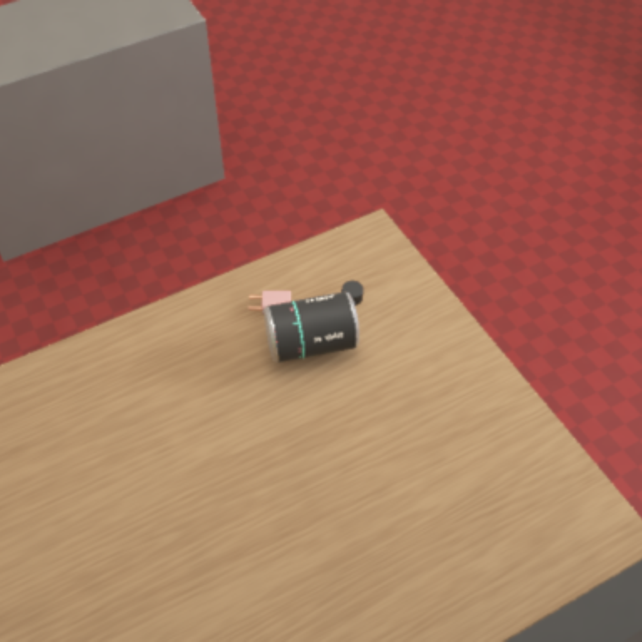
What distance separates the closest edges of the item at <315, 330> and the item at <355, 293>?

0.8 inches

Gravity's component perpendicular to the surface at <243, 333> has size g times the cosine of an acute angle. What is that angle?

0 deg

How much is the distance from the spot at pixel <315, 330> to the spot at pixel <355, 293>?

4.6 inches

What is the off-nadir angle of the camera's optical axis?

37 deg

